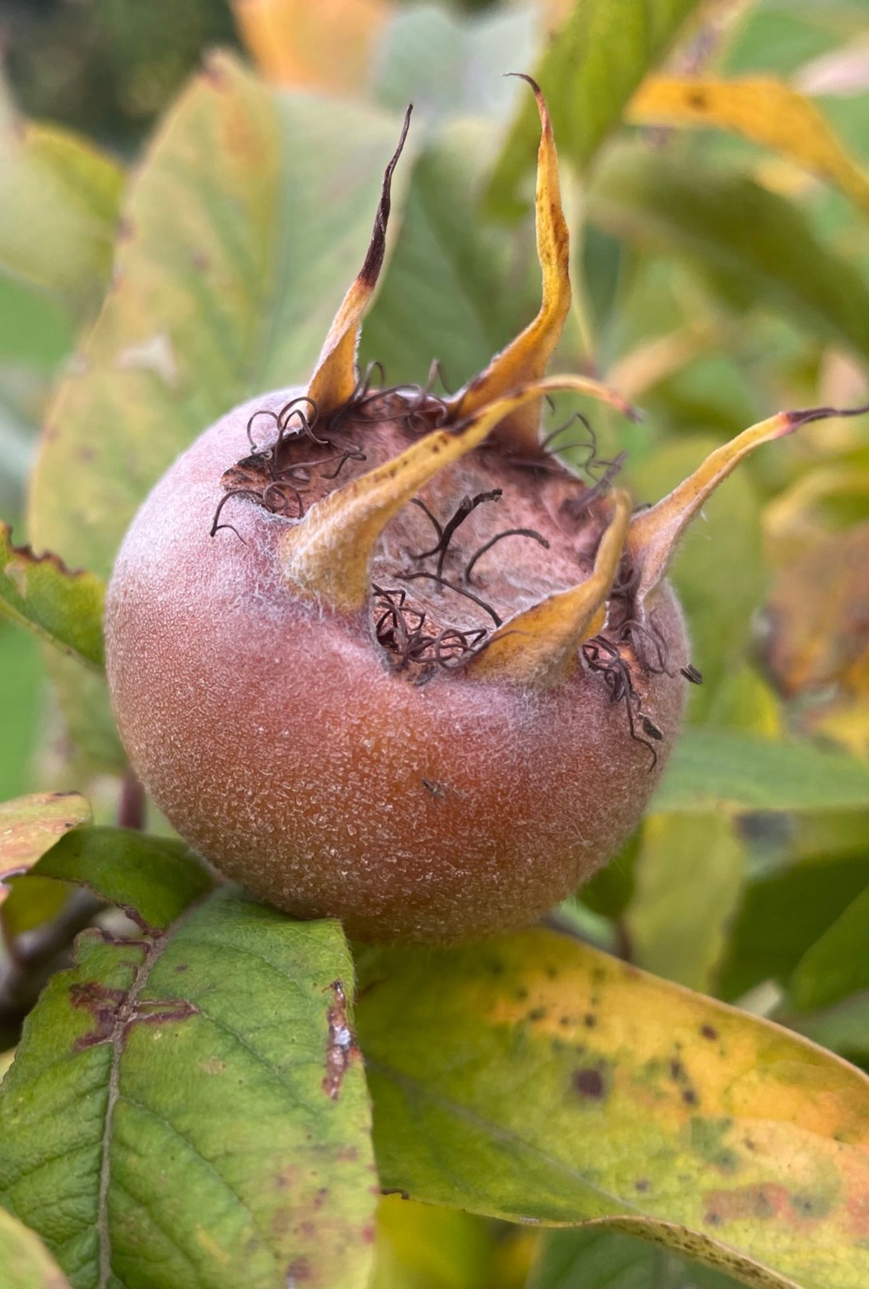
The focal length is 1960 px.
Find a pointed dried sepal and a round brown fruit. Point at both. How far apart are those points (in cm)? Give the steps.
Pointed dried sepal: pixel (551, 308), depth ≈ 14.2 cm
Round brown fruit: pixel (381, 688), depth ≈ 13.2 cm
Offset in the image plane ≈ 3.0 cm
Depth offset = 14.2 − 13.2 = 1.0 cm
Total distance = √(offset in the image plane² + depth offset²) = √(3.0² + 1.0²) = 3.2 cm
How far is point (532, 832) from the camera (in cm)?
13.7
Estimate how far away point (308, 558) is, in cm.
13.2
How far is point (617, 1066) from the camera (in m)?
0.16
